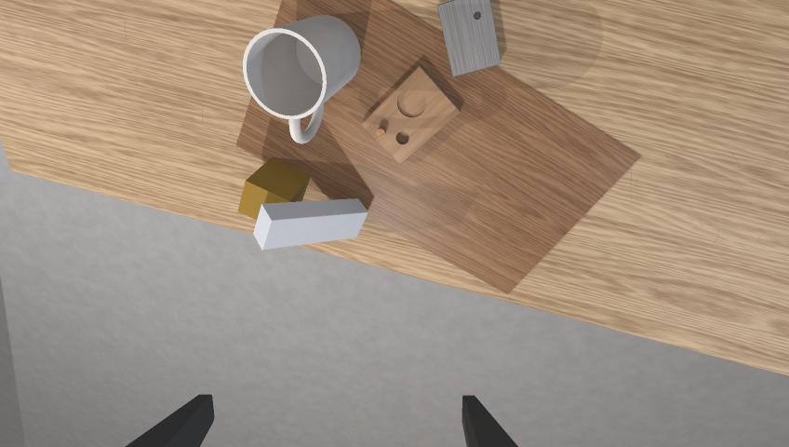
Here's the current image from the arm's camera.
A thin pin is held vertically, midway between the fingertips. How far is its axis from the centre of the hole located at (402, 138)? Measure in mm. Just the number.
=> 30
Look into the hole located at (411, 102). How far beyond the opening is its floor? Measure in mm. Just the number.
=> 3
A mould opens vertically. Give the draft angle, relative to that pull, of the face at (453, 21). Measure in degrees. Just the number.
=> 90
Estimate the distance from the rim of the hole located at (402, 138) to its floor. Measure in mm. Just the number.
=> 9
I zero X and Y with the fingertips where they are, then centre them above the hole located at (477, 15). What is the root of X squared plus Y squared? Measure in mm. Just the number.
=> 110
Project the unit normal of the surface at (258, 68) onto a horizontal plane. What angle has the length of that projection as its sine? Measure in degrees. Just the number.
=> 90
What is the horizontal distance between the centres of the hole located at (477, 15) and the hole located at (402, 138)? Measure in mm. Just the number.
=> 134
